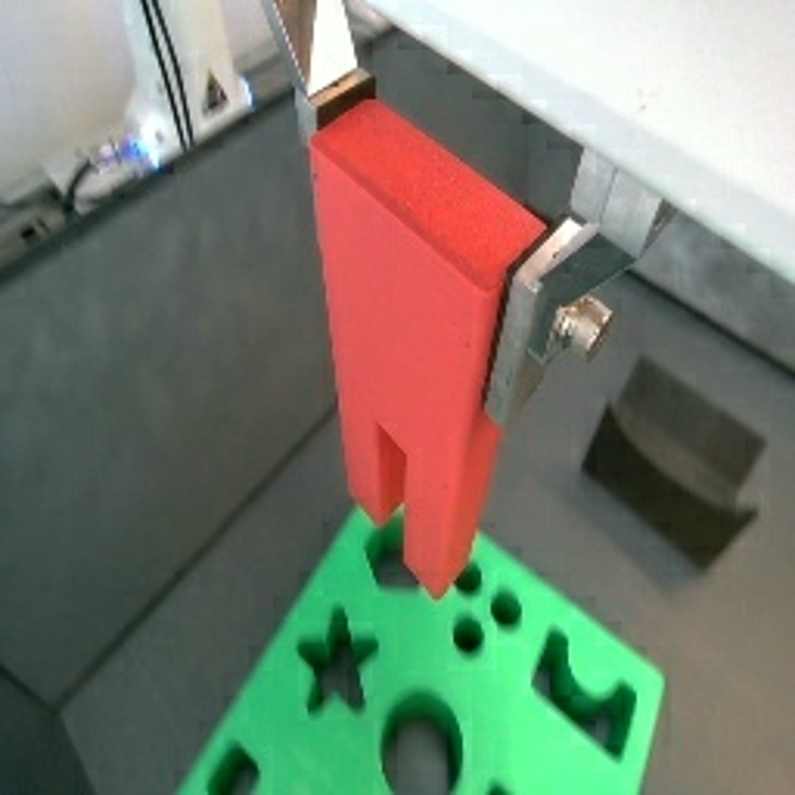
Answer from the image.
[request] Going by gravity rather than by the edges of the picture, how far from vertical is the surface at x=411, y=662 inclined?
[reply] 90°.
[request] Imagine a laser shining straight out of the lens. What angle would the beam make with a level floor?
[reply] 51°.
